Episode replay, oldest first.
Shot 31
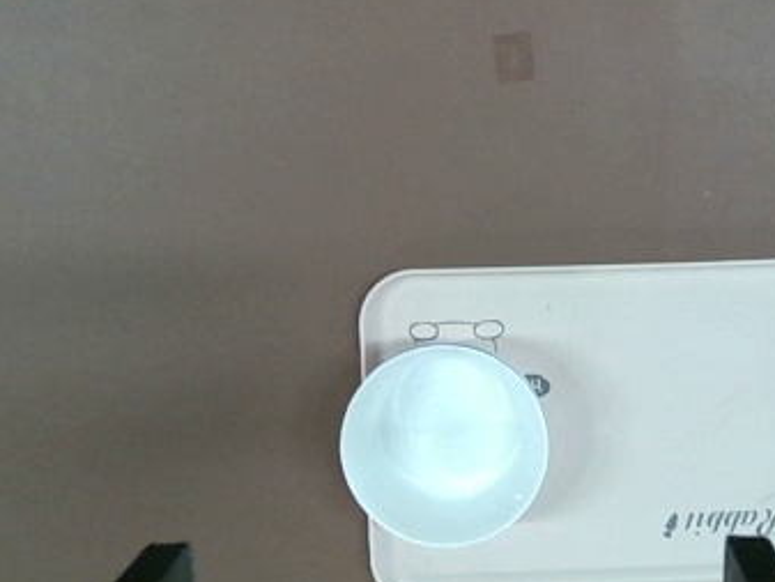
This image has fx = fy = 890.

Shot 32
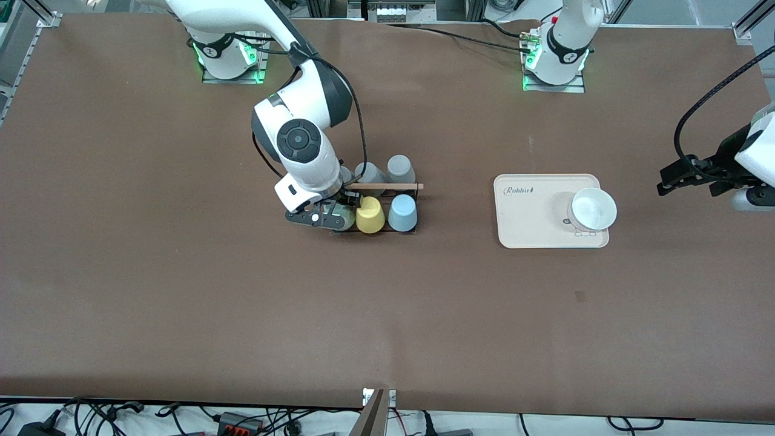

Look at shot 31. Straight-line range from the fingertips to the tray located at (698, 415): 42.9 cm.
